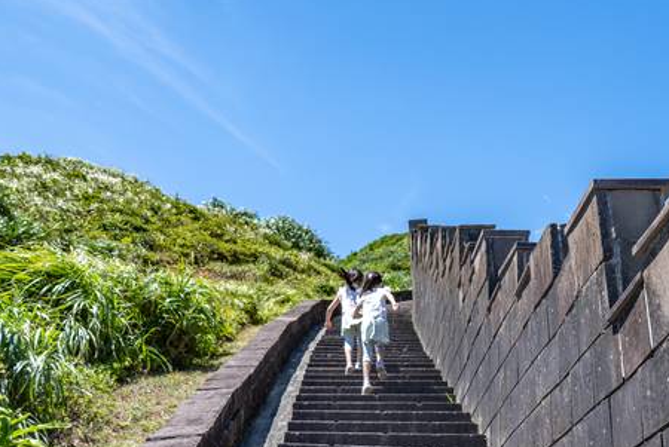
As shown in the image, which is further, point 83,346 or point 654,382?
point 83,346

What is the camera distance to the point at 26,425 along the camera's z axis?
17.8 ft

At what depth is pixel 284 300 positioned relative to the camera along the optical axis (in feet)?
53.5

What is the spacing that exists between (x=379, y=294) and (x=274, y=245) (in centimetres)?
1659

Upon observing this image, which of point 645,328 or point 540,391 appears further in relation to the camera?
point 540,391

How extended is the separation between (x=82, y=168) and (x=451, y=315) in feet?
69.6

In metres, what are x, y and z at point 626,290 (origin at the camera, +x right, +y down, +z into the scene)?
(1.37, 0.32, 3.65)

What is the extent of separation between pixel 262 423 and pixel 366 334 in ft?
4.80

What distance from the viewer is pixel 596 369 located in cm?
402

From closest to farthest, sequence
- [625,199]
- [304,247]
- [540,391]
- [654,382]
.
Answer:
[654,382] → [625,199] → [540,391] → [304,247]

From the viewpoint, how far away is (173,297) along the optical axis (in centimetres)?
913

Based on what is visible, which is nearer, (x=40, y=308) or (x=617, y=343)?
(x=617, y=343)

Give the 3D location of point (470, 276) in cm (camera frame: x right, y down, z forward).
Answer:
(143, 58, 821)

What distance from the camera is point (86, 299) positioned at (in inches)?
327

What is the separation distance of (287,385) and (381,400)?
1479 millimetres

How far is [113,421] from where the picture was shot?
6229 mm

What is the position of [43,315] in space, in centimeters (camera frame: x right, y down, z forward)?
(-279, 89, 745)

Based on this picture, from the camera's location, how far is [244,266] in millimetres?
20023

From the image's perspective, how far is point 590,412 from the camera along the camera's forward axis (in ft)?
13.4

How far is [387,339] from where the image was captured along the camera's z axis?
310 inches

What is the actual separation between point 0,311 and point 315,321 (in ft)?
28.4

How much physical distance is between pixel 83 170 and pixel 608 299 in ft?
85.3

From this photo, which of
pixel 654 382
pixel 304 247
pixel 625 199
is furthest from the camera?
pixel 304 247
